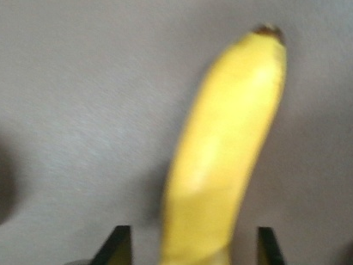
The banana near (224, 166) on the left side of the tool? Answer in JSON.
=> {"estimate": false}
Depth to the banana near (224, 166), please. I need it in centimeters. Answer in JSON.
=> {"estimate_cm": 14.4}
